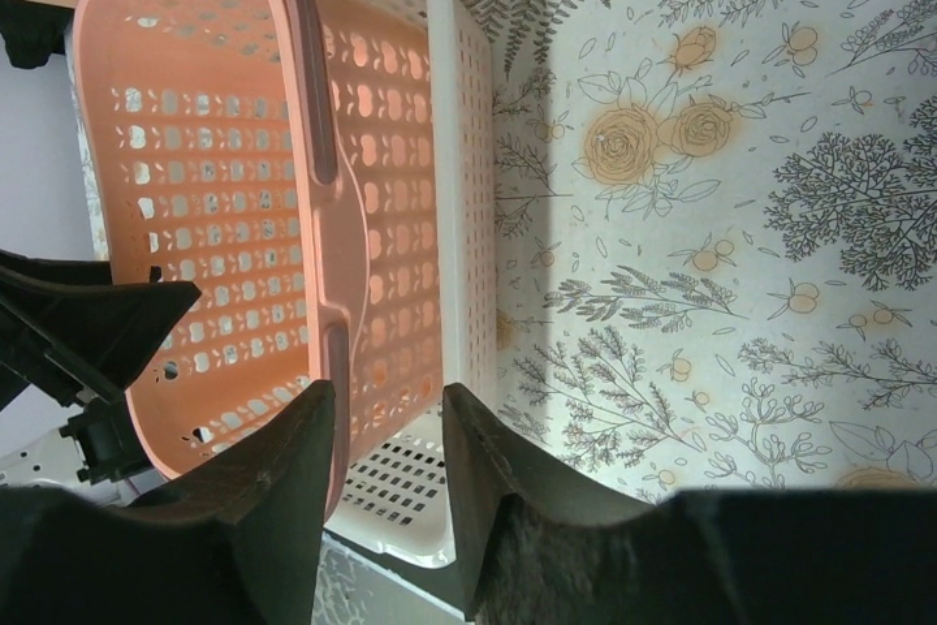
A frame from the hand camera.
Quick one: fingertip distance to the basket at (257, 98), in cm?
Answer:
About 31.6 centimeters from the basket at (257, 98).
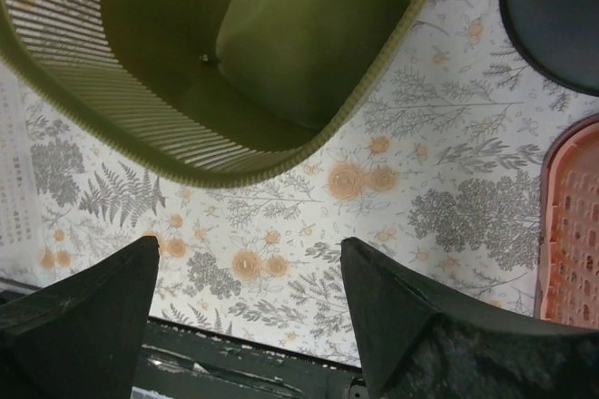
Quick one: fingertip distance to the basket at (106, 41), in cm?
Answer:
About 22.6 centimeters from the basket at (106, 41).
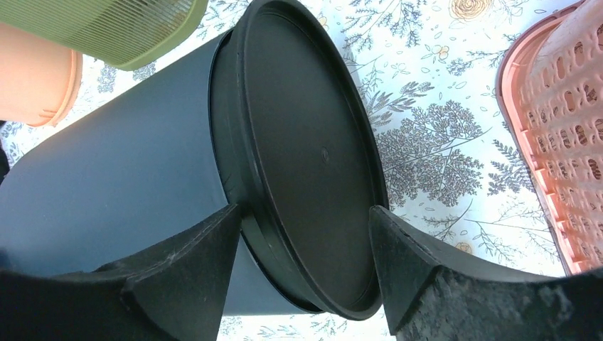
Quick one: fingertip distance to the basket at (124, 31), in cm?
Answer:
About 41.7 centimeters from the basket at (124, 31).
